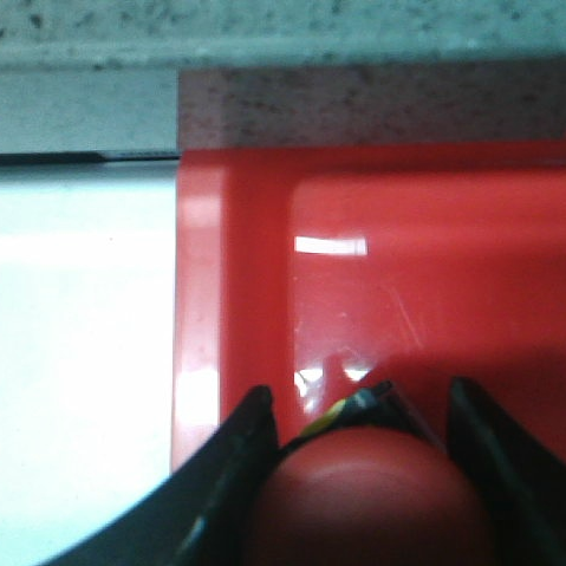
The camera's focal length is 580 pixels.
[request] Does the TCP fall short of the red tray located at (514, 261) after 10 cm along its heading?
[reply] No.
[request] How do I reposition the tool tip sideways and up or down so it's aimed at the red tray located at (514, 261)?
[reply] Right 4.3 cm, up 1.5 cm.
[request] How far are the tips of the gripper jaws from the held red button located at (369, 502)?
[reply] 3.3 cm.
